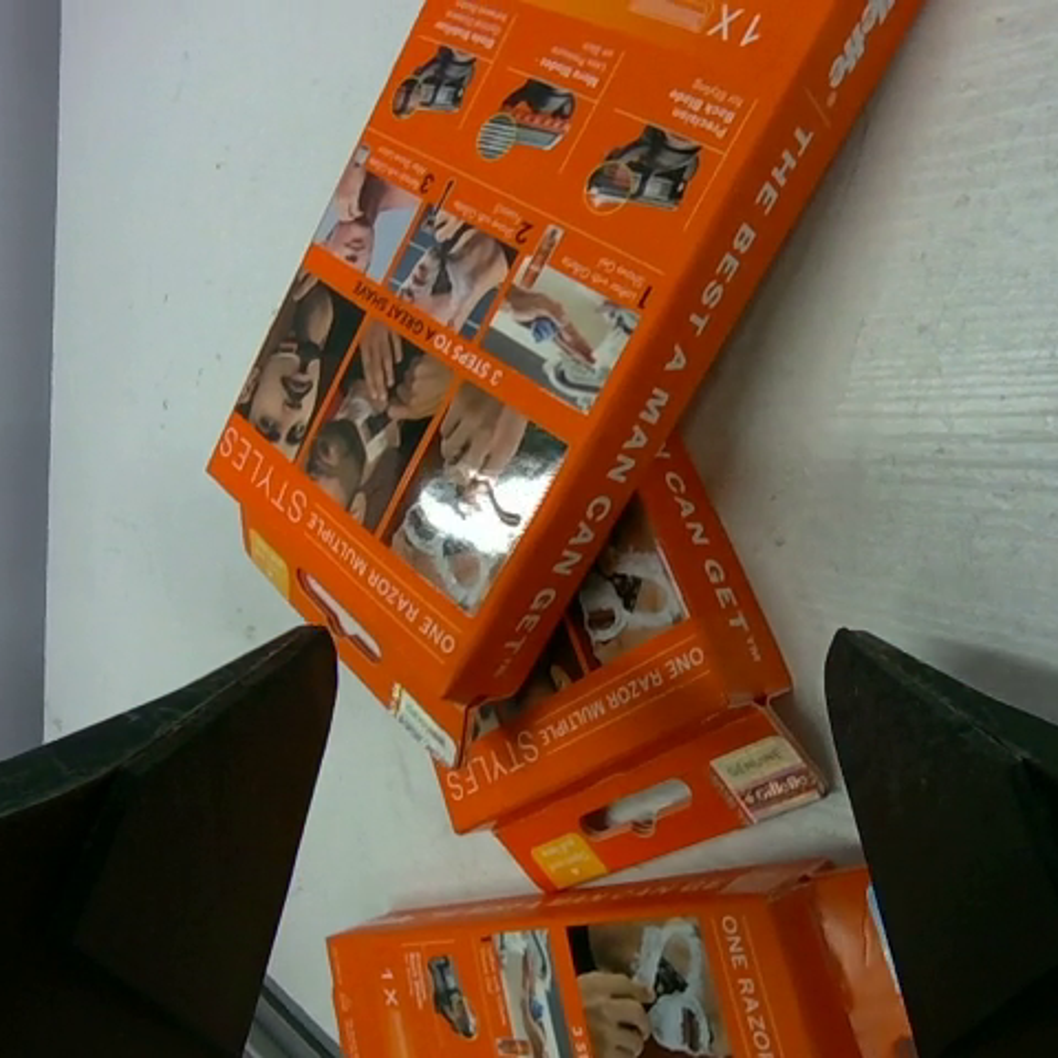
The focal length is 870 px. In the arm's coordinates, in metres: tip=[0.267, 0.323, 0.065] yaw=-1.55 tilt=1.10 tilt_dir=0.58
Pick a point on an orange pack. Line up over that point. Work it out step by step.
Orange pack: pixel (578, 177)
Where the gripper would land: (697, 618)
Gap right in the picture ≈ -0.014 m
Gap up in the picture ≈ 0.087 m
Picture right, in the arm's axes = (cos(yaw), sin(yaw)) = (cos(-1.55), sin(-1.55)) = (0.021, -1.000)
Picture up, in the arm's axes = (-sin(yaw), cos(yaw)) = (1.000, 0.021)
Move = gap right * picture right + gap up * picture up = -0.014 * (0.021, -1.000) + 0.087 * (1.000, 0.021) = (0.087, 0.016) m
Goal = tip + move = (0.267, 0.323) + (0.087, 0.016) = (0.354, 0.339) m
Length of the move = sqrt(0.087^2 + 0.016^2) = 0.088 m
Lined up already (within 0.02 m)? 0.088 >= 0.02, so no
